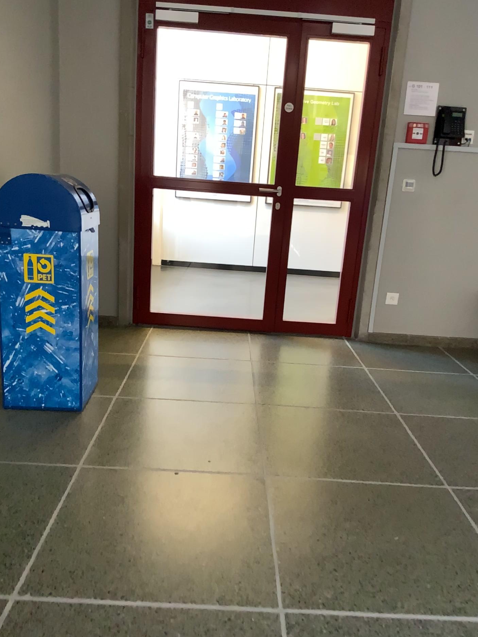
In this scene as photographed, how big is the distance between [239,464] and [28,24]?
8.84 ft

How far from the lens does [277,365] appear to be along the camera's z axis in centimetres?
340

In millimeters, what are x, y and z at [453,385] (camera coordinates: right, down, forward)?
(1281, 401, 3254)

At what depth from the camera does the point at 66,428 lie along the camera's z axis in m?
2.39

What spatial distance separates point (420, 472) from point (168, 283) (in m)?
3.07

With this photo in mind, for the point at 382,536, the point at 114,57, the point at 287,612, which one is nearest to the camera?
the point at 287,612

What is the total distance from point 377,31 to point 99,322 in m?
2.73

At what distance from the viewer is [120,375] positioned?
304 centimetres

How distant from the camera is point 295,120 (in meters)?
3.77

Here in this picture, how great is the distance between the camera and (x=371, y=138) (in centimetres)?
375

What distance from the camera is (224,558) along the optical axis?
1.66 m

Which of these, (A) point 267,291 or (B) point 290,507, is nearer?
(B) point 290,507

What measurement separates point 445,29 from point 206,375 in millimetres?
2744

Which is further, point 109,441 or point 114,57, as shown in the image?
point 114,57

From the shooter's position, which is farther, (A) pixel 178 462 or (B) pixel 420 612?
(A) pixel 178 462

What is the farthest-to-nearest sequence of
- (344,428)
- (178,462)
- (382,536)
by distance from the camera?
(344,428) → (178,462) → (382,536)

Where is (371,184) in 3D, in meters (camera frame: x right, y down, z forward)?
(0.94, -0.95, 3.84)

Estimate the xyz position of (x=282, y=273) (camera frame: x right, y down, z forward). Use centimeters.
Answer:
(33, -33, 405)

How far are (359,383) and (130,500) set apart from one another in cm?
170

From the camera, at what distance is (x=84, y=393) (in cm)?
266

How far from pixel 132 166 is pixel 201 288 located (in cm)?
132

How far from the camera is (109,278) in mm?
3945

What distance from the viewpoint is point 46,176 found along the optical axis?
2.38 metres
